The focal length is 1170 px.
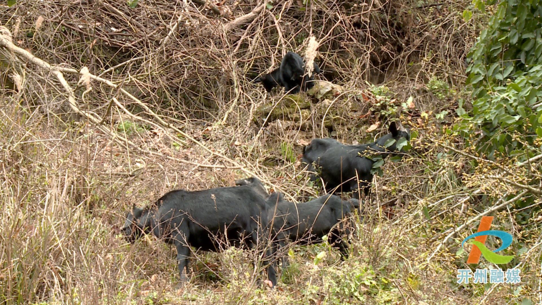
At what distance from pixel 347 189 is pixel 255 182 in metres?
3.34

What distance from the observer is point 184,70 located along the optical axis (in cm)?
2077

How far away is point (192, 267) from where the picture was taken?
11.1m

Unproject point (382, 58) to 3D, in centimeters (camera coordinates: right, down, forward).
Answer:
(219, -183, 2286)

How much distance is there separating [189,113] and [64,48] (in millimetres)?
2557

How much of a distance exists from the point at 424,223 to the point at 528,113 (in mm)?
1462

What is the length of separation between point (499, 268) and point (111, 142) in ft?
18.9

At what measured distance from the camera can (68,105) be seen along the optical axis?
18141 mm

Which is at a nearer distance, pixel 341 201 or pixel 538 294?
pixel 538 294

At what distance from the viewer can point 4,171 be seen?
1091 cm

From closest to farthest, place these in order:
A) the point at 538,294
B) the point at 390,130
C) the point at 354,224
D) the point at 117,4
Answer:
the point at 538,294, the point at 354,224, the point at 390,130, the point at 117,4

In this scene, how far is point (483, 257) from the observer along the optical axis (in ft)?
35.4

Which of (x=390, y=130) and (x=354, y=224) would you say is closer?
(x=354, y=224)

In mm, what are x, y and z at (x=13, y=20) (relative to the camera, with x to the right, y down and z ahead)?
(-4159, -2128, 18844)

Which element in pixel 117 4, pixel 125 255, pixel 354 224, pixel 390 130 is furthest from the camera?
pixel 117 4

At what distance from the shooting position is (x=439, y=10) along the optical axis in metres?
21.6

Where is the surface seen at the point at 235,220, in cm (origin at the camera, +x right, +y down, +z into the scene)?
(-33, 65, 1113)

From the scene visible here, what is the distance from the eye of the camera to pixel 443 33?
20.6 metres

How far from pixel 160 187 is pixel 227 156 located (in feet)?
9.63

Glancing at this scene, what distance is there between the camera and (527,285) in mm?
8383

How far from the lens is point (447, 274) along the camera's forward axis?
380 inches

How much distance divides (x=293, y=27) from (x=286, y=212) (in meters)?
10.4
